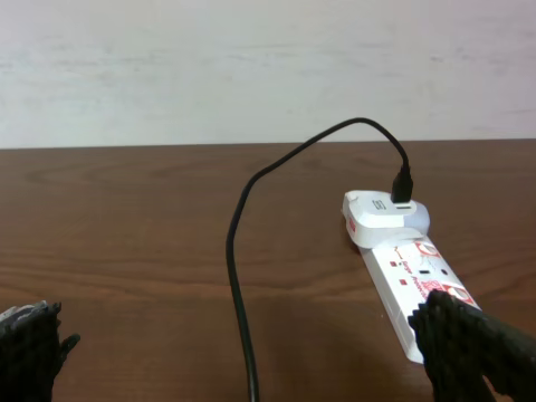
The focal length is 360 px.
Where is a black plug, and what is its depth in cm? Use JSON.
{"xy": [402, 189], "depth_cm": 33.3}
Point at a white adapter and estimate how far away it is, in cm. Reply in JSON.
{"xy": [386, 225], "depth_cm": 32.8}
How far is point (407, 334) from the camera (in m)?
0.269
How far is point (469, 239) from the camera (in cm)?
37.6
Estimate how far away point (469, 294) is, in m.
0.315
